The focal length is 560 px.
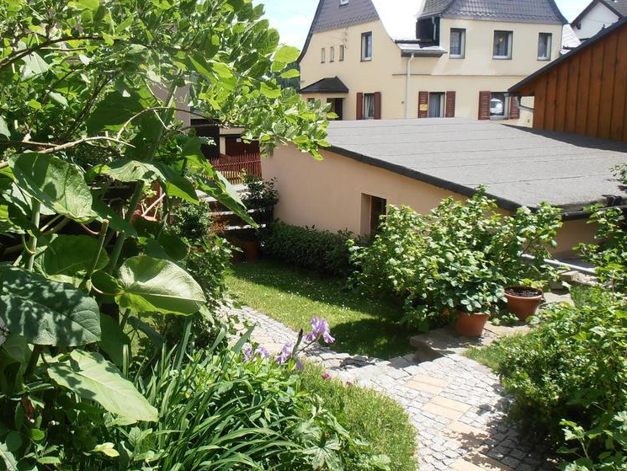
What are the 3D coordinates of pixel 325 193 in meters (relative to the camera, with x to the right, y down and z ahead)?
(0.23, -0.88, 11.69)

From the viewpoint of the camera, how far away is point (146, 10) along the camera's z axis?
4.35ft

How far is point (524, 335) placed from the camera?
5698 mm

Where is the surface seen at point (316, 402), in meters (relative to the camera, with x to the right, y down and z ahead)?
(0.01, 0.88, 3.01)

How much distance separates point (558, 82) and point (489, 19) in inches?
587

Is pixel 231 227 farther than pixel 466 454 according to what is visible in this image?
Yes

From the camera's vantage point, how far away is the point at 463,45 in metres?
25.8

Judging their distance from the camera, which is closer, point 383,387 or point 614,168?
point 383,387

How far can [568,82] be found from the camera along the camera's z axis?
12.8 m

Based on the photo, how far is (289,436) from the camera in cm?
264

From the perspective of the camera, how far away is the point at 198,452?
2.19 m

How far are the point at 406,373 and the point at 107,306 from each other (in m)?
3.56

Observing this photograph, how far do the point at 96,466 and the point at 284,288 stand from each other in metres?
8.02

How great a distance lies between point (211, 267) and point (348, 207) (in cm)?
671

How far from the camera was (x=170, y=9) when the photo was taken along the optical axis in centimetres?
133

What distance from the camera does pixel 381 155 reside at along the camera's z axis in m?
9.89

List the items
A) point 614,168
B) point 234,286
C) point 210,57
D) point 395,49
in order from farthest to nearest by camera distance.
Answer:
point 395,49 → point 234,286 → point 614,168 → point 210,57

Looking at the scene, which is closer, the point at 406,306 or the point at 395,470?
the point at 395,470

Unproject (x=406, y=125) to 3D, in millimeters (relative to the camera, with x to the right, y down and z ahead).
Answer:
(2172, -2593, 13276)

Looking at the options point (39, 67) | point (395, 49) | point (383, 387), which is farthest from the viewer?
point (395, 49)

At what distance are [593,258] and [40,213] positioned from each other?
514cm

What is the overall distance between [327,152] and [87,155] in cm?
898

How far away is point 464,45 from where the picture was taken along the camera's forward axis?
1015 inches
